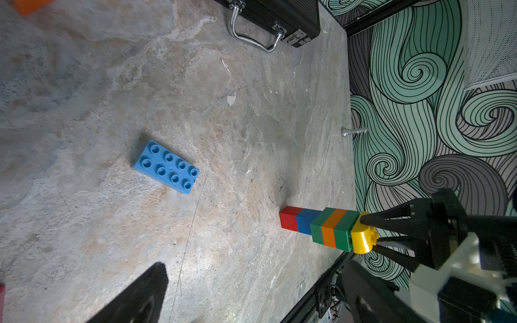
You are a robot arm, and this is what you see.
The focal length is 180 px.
How long is the loose blue oblong brick at its longest point?
a: 121 mm b: 448 mm c: 233 mm d: 63 mm

d

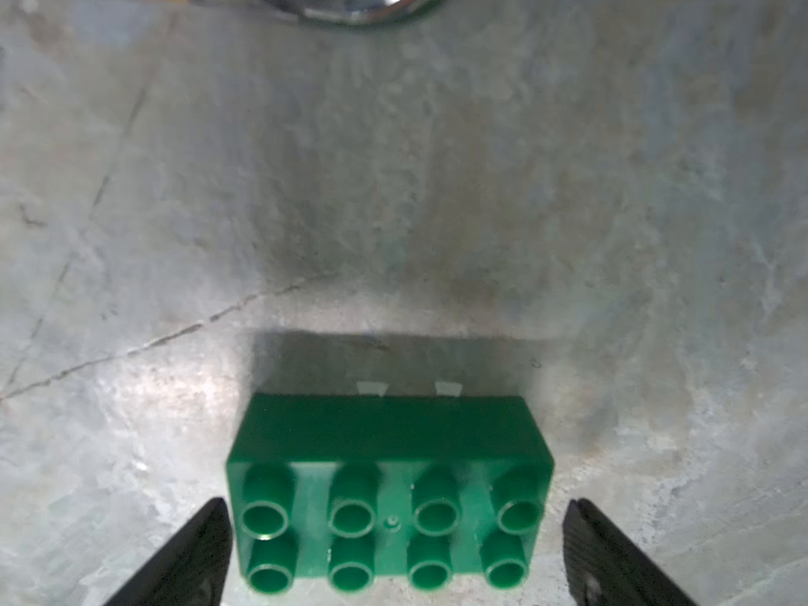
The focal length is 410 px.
How long is the green oblong lego brick at its longest point?
a: 61 mm b: 119 mm

a

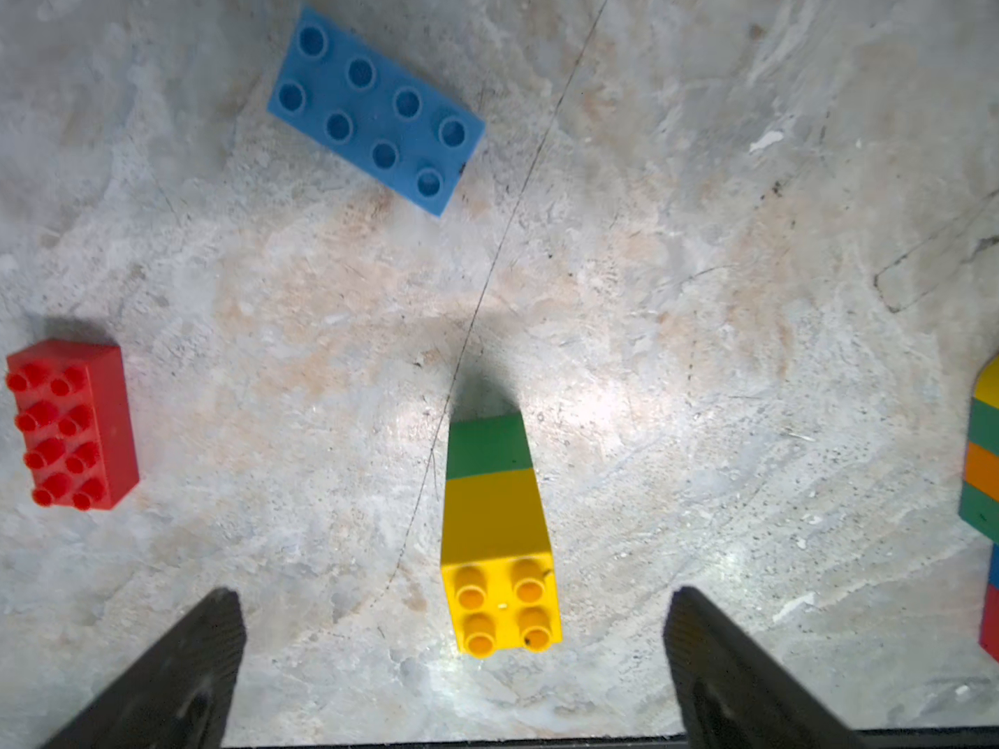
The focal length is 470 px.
How long is the blue brick seen at (375, 110) at its longest point?
a: 63 mm b: 88 mm c: 124 mm d: 45 mm

a

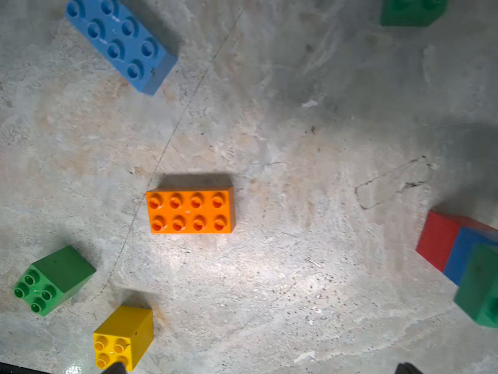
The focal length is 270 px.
How long is the orange brick at its longest point?
a: 66 mm b: 116 mm

a

